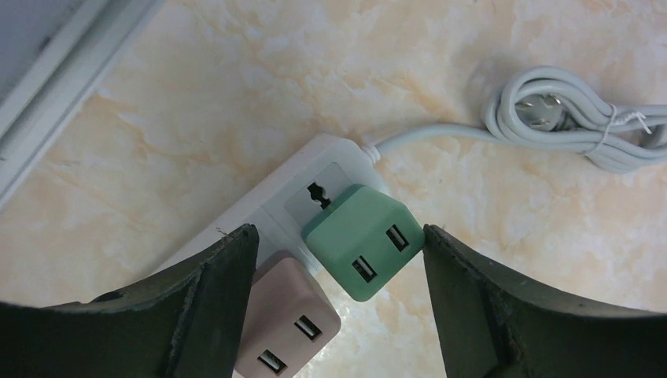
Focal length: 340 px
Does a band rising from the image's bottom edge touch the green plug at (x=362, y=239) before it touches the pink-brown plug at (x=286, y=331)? No
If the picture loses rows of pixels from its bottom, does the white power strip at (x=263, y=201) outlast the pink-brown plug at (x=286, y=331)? Yes
